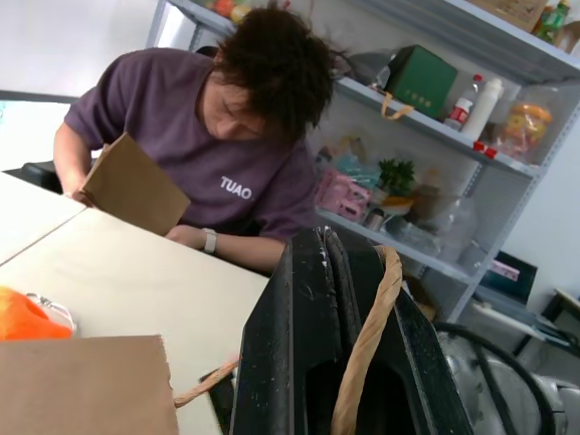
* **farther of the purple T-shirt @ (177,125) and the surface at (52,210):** the purple T-shirt @ (177,125)
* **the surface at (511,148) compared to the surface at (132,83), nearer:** the surface at (132,83)
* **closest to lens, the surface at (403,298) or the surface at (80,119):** the surface at (403,298)
